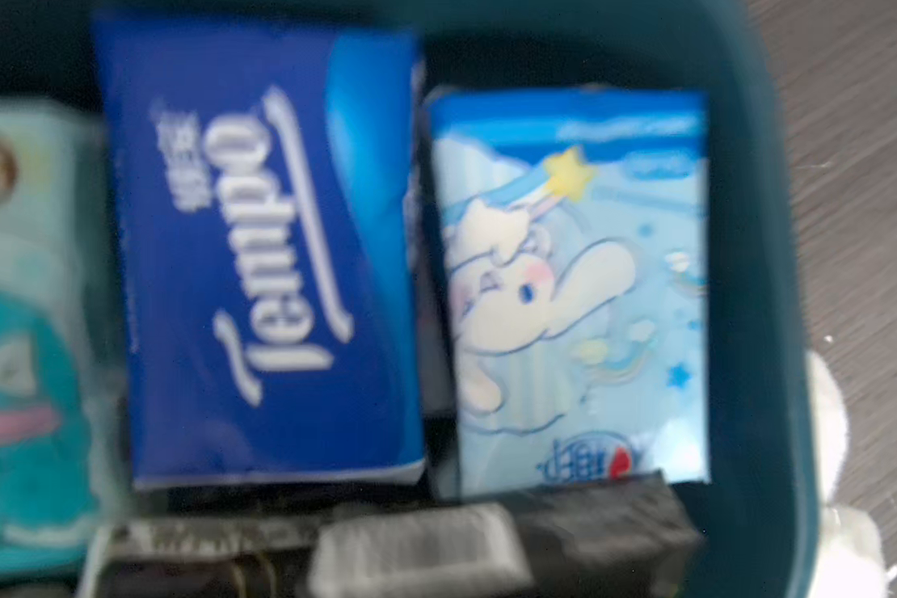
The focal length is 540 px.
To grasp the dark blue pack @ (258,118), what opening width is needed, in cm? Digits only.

4.5

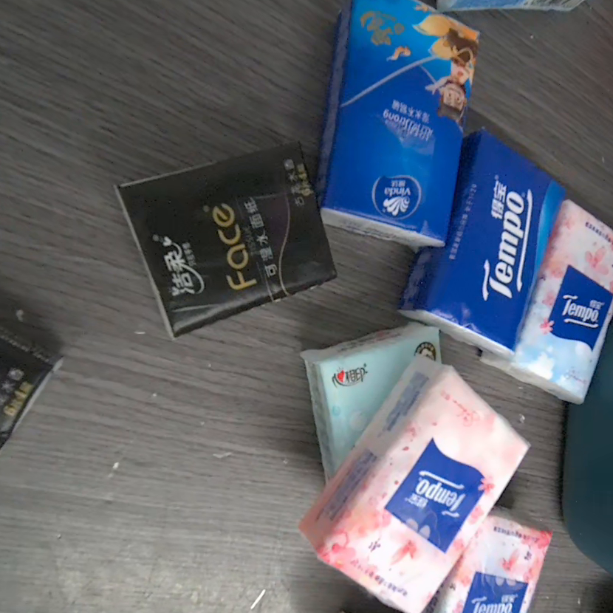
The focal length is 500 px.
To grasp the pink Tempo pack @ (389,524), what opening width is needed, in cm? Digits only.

7.0

